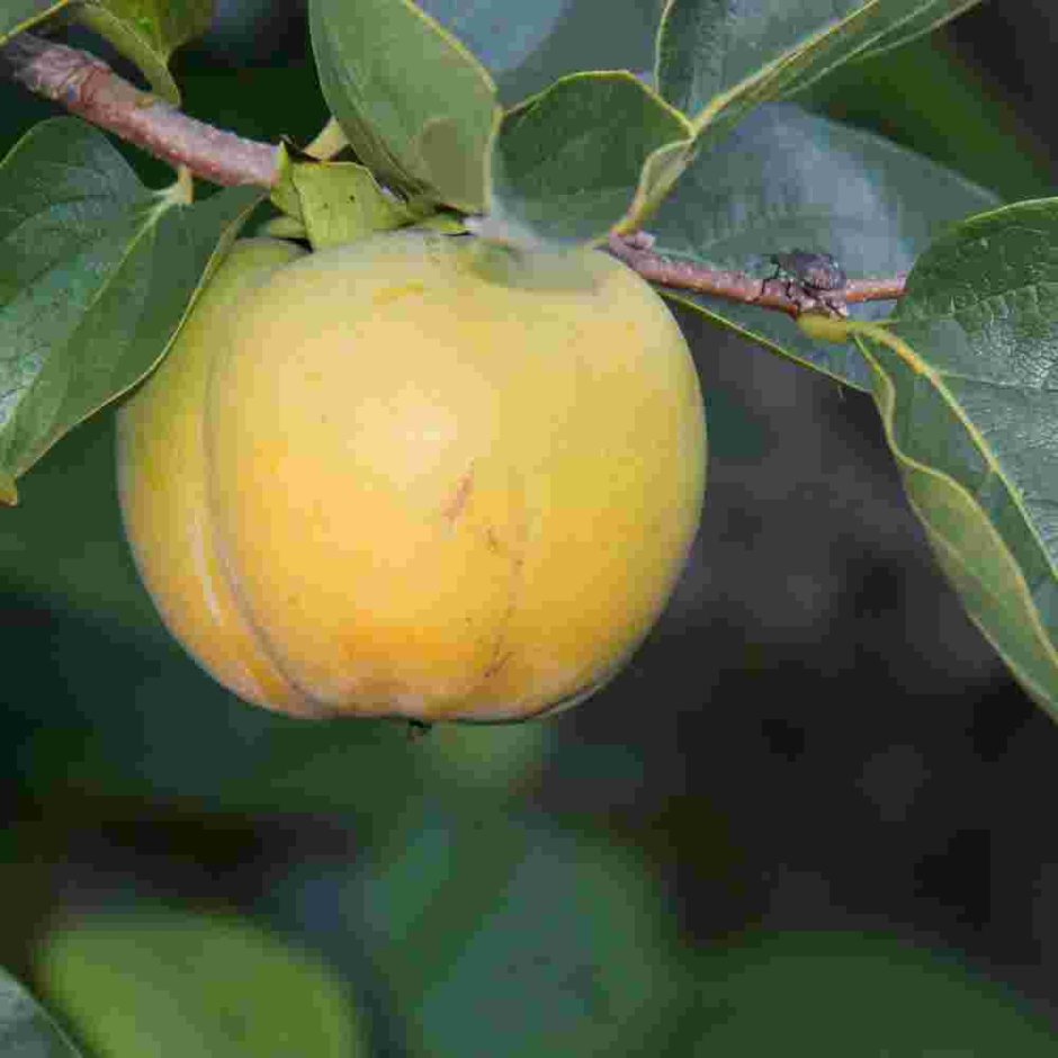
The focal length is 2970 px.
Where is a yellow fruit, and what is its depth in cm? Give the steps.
Position in the image: (417, 476)
Opposite edges: (124, 503), (705, 445)
Apparent size = sqrt((705 - 124)^2 + (503 - 445)^2) = 584 px
Physical size ≈ 6.4 cm
Distance = focal length * physical size / apparent size = 2970 * 6.4 / 584 = 32.5 cm
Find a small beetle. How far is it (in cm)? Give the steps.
Position in the image: (810, 280)
Opposite edges: (771, 257), (848, 310)
Apparent size = sqrt((848 - 771)^2 + (310 - 257)^2) = 93 px
Physical size ≈ 1.1 cm
Distance = focal length * physical size / apparent size = 2970 * 1.1 / 93 = 35.1 cm
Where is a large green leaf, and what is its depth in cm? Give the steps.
Position in the image: (807, 212)
Opposite edges: (652, 232), (989, 195)
Apparent size = sqrt((989 - 652)^2 + (232 - 195)^2) = 339 px
Physical size ≈ 4.9 cm
Distance = focal length * physical size / apparent size = 2970 * 4.9 / 339 = 42.9 cm
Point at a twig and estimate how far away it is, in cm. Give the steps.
Position in the image: (734, 281)
Opposite edges: (610, 252), (900, 295)
Apparent size = sqrt((900 - 610)^2 + (295 - 252)^2) = 293 px
Physical size ≈ 3.5 cm
Distance = focal length * physical size / apparent size = 2970 * 3.5 / 293 = 35.5 cm
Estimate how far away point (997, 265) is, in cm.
34.4
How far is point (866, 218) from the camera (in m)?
0.43
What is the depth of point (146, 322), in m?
0.34
